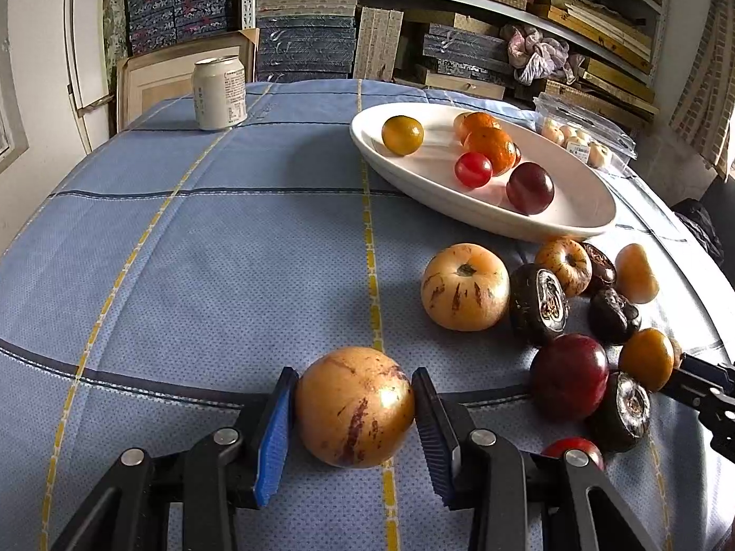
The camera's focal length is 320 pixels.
Prompt: Does the white bowl at <580, 211> appear somewhere other than left of the photo's centre?
Response: yes

Prompt: Tapping the white bowl at <580, 211> on its right edge sends it which way, away from the centre or toward the centre of the image?
Response: toward the centre

